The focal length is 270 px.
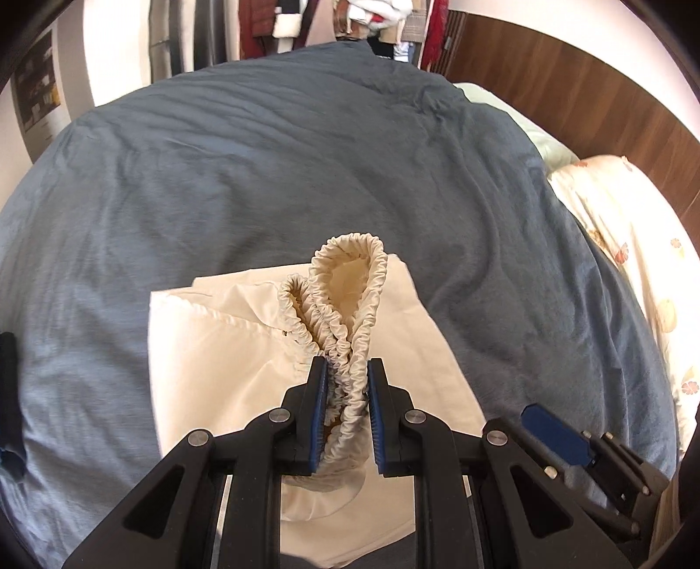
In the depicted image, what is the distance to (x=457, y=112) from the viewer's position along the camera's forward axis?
1.406 ft

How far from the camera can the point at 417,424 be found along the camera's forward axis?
0.235ft

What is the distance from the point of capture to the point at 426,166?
1.115ft

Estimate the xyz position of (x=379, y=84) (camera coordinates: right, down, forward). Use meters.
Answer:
(0.090, -0.573, 0.553)

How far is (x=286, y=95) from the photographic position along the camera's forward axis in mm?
465

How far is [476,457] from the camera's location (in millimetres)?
61

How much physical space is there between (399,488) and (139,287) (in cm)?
27.0

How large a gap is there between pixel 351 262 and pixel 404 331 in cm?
9.9

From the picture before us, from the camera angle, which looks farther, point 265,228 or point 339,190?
point 339,190

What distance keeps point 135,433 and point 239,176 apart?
11.77 inches

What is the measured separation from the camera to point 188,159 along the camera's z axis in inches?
12.06

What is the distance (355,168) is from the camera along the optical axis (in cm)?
32.3

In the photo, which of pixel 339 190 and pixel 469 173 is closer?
pixel 339 190

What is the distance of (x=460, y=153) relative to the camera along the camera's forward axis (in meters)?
0.363

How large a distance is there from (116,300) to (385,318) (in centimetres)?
25.3

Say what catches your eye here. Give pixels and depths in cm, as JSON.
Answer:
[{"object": "pants", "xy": [210, 358], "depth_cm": 15.6}, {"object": "duvet", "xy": [262, 174], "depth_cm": 29.7}]

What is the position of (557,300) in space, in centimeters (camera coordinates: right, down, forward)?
(25.5, 0.3, 25.3)

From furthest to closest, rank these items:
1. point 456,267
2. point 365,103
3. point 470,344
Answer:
point 365,103, point 456,267, point 470,344
